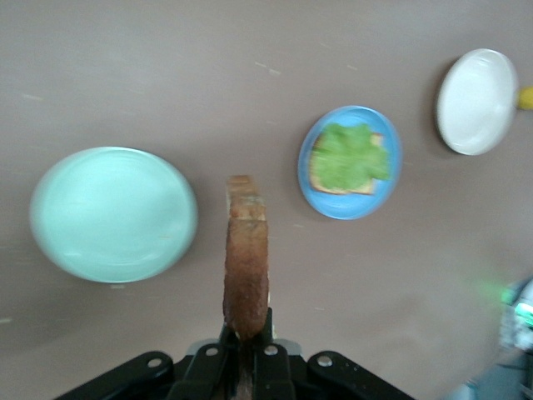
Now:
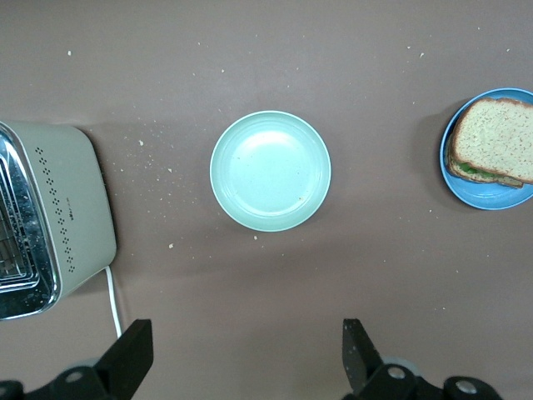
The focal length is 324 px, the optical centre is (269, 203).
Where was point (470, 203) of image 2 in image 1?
[330, 215]
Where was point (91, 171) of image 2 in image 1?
out of view
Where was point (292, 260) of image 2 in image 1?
[165, 300]
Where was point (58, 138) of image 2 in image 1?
out of view
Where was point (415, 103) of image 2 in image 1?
[272, 122]
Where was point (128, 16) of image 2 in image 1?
out of view
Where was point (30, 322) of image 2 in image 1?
out of view
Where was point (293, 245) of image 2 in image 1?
[163, 285]
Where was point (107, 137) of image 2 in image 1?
out of view
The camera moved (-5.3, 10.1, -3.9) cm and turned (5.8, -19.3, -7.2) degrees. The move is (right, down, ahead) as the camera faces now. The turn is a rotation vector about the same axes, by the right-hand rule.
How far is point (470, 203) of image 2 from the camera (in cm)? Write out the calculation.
Same point in image 1: (330, 215)
Lens distortion: small
With the camera's turn undone = (330, 215) rotated by (-5.8, 19.3, 7.2) degrees = (452, 268)
Shift in y = 268 - 203 = 65 px
Pixels from centre = 268 - 203 = 65 px
Depth = (focal length * move down - pixels from centre * move ahead) / shift = (324 * 10.1 - 65 * (-3.9)) / 65 = (3272.4 - (-253.5)) / 65 = 3525.9 / 65 = 54.2 cm
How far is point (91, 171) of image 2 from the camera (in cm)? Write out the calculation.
Same point in image 1: out of view, so can't triangulate
Estimated depth ~ 50.3 cm
